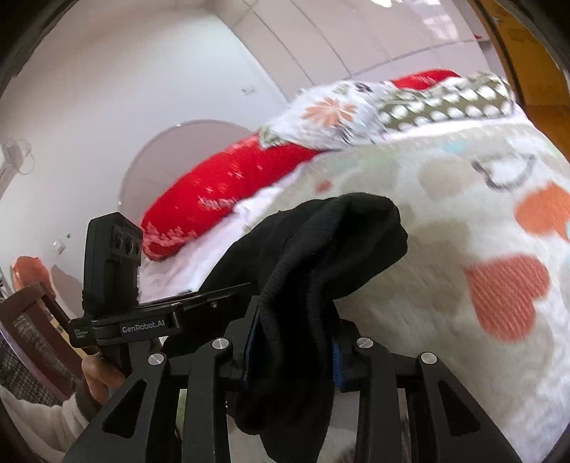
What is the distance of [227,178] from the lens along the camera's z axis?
29.85 inches

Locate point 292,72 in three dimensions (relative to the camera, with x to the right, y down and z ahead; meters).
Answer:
(0.019, -1.813, 1.780)

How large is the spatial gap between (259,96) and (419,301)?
7.881ft

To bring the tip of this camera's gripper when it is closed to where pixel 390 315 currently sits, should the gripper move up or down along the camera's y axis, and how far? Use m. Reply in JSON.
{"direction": "down", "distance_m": 0.029}

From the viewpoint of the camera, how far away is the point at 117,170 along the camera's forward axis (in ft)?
3.965

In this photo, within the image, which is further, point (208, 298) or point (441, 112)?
point (441, 112)

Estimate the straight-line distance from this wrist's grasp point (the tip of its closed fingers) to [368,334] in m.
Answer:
0.102

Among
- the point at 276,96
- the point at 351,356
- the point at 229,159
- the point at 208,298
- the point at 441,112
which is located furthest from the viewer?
the point at 276,96

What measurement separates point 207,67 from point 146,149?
1.097 m

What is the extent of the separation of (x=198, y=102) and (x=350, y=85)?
1.550m

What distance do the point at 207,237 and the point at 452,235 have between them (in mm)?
805

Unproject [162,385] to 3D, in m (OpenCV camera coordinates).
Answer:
(-0.043, 0.048, 0.054)

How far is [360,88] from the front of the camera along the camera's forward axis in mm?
617

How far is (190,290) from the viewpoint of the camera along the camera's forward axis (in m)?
0.530

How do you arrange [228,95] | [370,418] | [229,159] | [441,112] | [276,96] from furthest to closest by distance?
[276,96] → [228,95] → [229,159] → [441,112] → [370,418]

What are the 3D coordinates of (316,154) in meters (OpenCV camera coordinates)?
(0.093, -0.324, 0.733)

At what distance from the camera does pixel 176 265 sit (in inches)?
32.33

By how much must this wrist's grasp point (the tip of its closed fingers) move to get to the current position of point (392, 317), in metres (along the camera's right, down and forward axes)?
(0.094, 0.031, 0.053)

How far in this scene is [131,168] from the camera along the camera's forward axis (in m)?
1.202

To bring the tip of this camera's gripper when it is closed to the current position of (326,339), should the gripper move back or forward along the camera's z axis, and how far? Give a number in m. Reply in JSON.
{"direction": "back", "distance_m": 0.041}

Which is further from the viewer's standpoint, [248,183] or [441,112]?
[248,183]

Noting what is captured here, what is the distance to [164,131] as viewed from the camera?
1.323 metres

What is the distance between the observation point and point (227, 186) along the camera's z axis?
767 millimetres

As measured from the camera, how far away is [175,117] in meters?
1.445

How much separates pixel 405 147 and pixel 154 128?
1.824m

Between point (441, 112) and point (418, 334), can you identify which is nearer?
point (418, 334)

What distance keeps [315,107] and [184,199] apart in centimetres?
60.1
